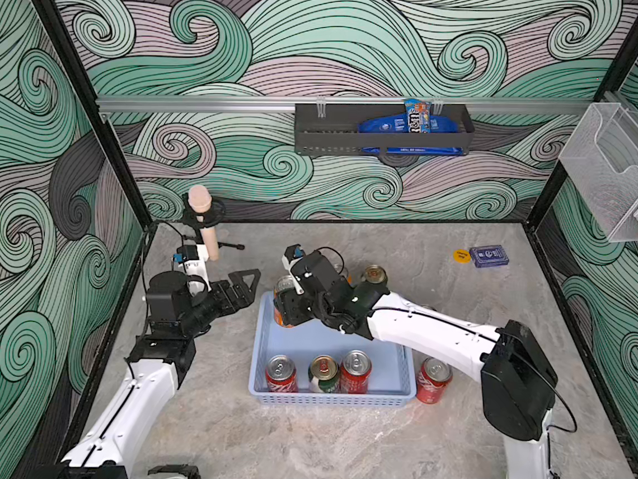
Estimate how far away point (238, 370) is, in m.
0.94
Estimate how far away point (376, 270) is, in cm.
97.2
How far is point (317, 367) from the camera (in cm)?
81.4
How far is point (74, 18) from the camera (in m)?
0.84
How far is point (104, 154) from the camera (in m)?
1.05
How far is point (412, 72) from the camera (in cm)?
93.3
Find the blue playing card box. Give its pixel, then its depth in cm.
(493, 255), 113.3 cm
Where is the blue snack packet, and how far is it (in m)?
(417, 116), 0.919 m
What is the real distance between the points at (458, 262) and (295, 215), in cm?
50.2
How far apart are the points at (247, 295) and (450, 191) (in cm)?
74.5
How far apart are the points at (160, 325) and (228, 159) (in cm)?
61.4
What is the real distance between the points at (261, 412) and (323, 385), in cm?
16.8
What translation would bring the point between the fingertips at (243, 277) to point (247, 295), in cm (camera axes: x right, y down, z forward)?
2.6, 2.7, -9.3
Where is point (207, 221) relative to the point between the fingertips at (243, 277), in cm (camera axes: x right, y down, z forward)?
-10.1, -12.3, 9.8
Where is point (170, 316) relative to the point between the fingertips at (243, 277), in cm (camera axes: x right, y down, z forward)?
-7.2, 4.9, -20.3
